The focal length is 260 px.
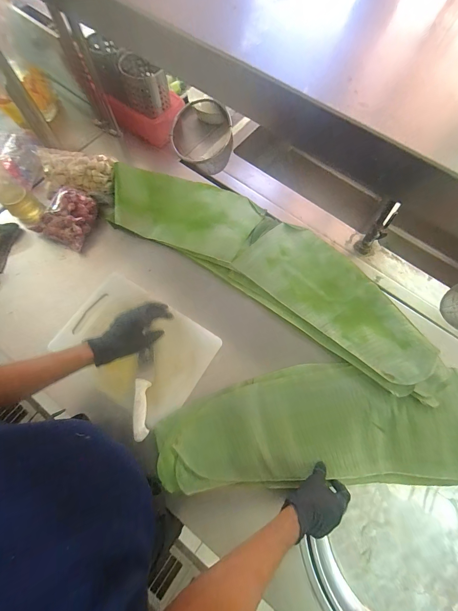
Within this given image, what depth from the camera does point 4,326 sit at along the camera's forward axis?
647 millimetres

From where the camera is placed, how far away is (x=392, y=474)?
57.7 cm

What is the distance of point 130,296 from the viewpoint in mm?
673

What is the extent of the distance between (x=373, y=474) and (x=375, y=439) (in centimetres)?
7.4

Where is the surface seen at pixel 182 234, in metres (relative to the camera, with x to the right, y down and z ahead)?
(-0.125, -0.189, 0.708)

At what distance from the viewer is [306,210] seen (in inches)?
31.04

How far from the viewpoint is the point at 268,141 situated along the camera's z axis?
94.1 cm

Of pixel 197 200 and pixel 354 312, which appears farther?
pixel 197 200

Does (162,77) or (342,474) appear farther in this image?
(162,77)

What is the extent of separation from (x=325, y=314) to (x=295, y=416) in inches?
9.80

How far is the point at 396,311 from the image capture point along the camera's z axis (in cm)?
66.3

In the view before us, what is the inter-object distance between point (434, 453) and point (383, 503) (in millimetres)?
153

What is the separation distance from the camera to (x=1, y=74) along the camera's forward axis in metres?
0.552

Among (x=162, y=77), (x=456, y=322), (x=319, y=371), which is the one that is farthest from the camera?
(x=162, y=77)

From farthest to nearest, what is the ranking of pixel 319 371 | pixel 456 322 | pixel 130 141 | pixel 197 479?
pixel 130 141, pixel 319 371, pixel 197 479, pixel 456 322

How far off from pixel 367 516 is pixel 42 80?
1.488m

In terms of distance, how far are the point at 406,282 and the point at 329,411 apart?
416mm

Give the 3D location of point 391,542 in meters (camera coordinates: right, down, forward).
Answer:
(0.337, 0.492, 0.550)

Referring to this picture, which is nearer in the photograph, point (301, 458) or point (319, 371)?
point (301, 458)

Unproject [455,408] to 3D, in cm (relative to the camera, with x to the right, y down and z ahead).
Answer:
(49.5, 22.4, 58.0)

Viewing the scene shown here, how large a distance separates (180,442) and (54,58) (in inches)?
44.93

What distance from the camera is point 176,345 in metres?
0.623

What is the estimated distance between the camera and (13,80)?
578 mm
